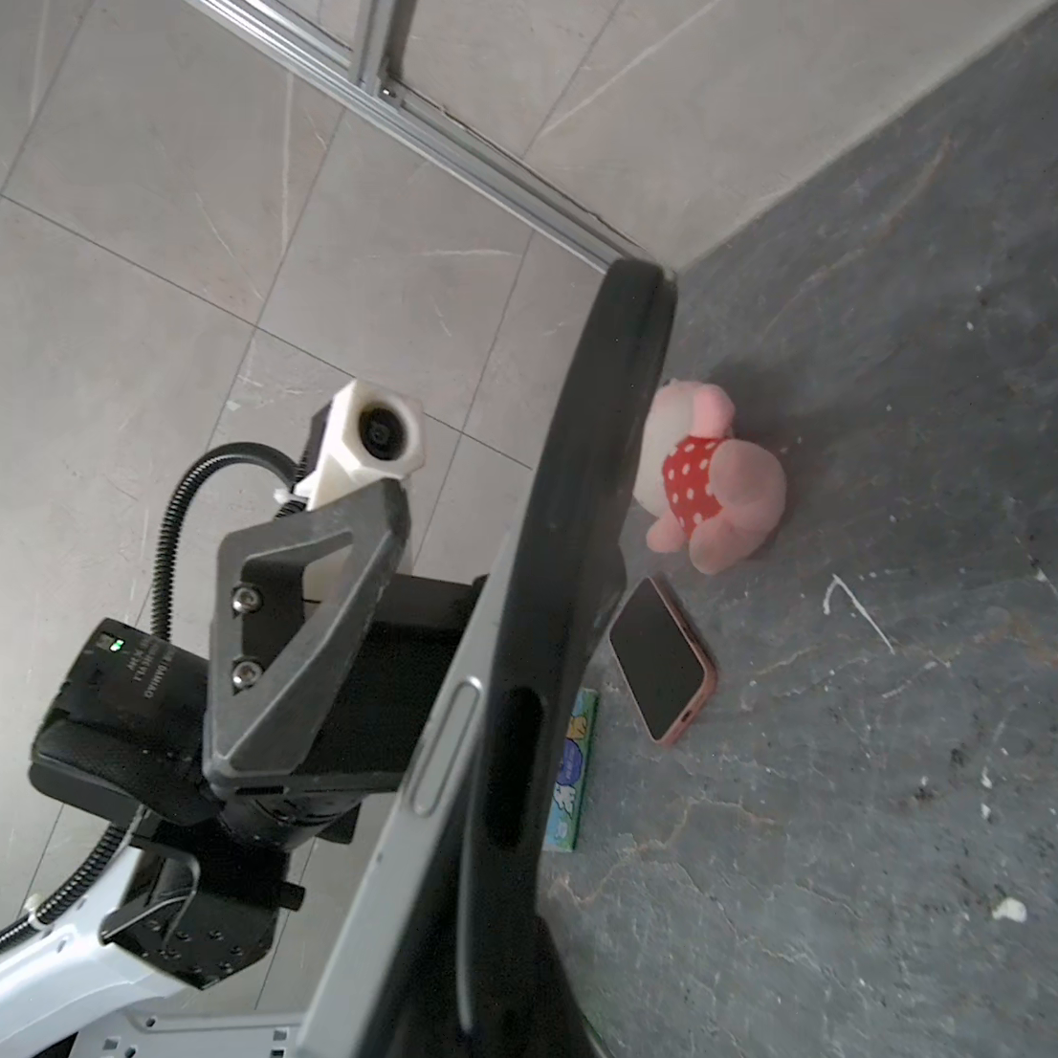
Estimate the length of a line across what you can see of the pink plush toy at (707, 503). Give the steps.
Real span ≈ 12.5 cm
Edge pixels: (697, 569), (726, 393)
Apparent span = √((726 − 697)² + (569 − 393)²) = 178 px
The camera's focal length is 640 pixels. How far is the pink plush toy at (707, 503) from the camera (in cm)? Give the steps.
Depth = focal length × real span / apparent span = 640 × 12.5 / 178 = 44.9 cm
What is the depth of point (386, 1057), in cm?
6.5
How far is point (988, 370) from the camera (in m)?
0.358
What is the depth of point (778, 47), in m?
0.525
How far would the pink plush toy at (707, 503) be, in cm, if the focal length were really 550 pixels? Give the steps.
Depth = focal length × real span / apparent span = 550 × 12.5 / 178 = 38.6 cm
